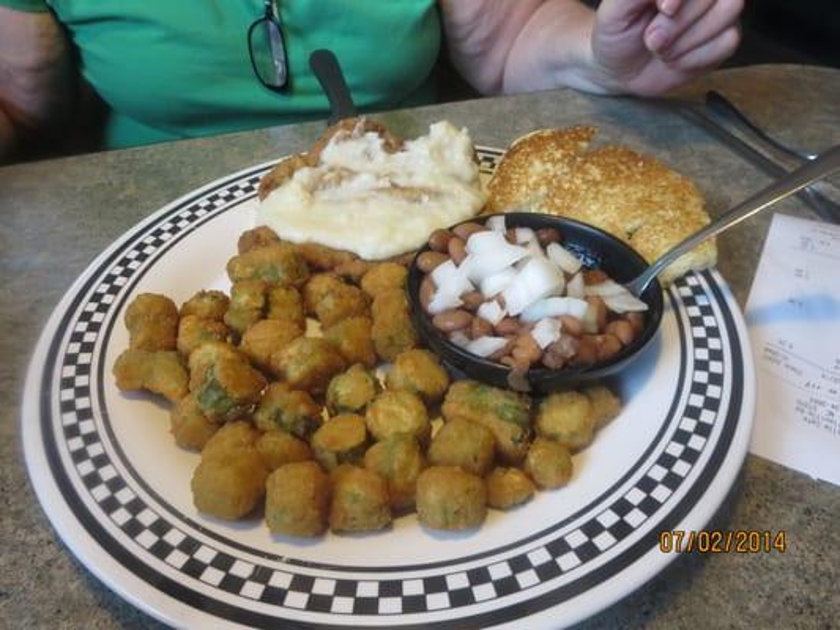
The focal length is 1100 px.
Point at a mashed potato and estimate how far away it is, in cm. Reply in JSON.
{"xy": [379, 192], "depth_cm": 50.3}
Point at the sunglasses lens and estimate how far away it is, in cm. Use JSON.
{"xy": [268, 52], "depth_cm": 59.6}
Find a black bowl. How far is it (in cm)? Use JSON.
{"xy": [593, 257], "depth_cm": 47.8}
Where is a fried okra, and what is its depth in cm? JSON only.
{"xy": [229, 473], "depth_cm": 38.6}
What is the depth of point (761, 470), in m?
0.418
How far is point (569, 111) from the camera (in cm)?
64.2
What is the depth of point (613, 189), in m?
0.512
